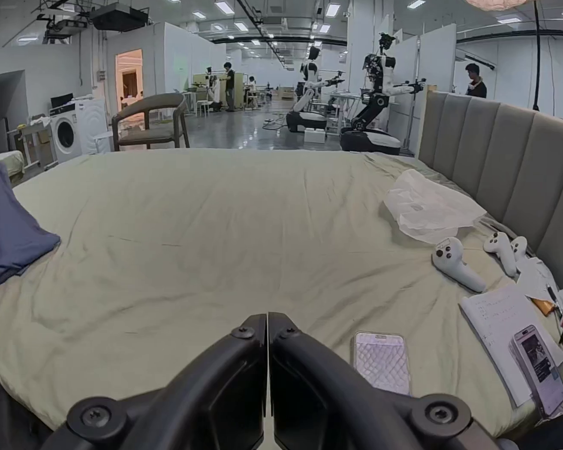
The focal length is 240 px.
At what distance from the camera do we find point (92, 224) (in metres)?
0.486

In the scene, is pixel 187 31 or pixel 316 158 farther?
pixel 187 31

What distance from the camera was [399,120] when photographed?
11.129ft

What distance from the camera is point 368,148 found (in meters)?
2.475

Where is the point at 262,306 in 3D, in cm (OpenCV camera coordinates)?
(-2.7, 11.9, 34.1)

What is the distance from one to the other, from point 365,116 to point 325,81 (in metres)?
1.574

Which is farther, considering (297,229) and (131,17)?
(131,17)

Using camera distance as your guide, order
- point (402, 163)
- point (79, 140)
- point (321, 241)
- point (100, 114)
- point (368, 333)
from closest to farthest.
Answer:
point (368, 333) < point (321, 241) < point (402, 163) < point (79, 140) < point (100, 114)

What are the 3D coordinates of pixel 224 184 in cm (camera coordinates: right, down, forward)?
(-17.4, -12.2, 71.6)

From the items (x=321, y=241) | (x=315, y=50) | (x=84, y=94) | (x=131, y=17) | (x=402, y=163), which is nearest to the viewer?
(x=321, y=241)

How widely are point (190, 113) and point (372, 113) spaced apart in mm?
5879

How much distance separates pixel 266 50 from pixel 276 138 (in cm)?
470.2

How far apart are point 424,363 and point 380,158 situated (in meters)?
0.969

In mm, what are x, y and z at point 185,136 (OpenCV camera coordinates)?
(-877, -804, 2016)

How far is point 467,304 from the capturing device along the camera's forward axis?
0.321m

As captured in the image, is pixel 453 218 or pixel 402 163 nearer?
pixel 453 218

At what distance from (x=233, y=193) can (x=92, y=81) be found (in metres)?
8.406

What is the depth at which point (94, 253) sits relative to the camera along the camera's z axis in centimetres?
40.0

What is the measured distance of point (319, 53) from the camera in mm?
3549

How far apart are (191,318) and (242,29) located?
27.855 ft

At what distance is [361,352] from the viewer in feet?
0.907

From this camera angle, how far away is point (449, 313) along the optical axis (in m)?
0.319

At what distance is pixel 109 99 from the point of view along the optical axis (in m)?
5.967
